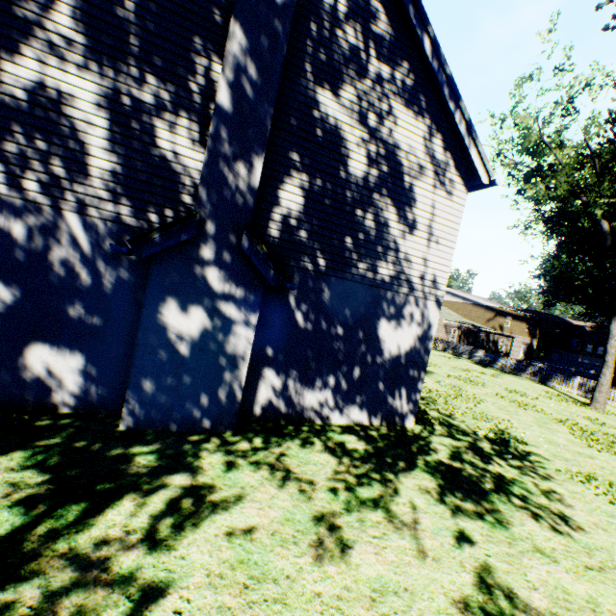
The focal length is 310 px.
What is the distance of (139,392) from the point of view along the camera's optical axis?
542 cm

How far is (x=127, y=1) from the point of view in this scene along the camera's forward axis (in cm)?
518

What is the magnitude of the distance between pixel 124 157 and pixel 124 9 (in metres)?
2.39

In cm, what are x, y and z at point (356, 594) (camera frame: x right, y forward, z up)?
(52, 327, -304)

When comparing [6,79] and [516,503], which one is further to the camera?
[516,503]

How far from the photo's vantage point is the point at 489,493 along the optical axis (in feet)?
19.4

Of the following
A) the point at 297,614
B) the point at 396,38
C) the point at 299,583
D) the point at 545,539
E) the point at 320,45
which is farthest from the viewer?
the point at 396,38

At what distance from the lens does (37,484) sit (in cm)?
380

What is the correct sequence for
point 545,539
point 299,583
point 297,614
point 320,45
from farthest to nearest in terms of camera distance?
point 320,45 → point 545,539 → point 299,583 → point 297,614

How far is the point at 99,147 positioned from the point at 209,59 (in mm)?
2594

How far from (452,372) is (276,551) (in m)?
19.3

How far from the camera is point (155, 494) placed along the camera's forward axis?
13.3ft

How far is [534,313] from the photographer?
70.9 m

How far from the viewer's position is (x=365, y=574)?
3.54 meters

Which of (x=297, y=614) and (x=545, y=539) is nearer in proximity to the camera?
(x=297, y=614)

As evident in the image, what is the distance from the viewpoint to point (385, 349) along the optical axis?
7.97 meters

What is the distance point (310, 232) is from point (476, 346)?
45293 mm

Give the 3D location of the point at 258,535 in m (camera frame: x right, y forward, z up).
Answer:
(-0.60, 3.76, -2.78)

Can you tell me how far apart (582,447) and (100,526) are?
1326cm

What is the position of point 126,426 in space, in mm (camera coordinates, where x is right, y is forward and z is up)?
(-3192, 5418, -2091)

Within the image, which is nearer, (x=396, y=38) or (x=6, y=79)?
(x=6, y=79)

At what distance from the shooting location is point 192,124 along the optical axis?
5746 millimetres

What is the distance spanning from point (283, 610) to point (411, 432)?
5983 millimetres
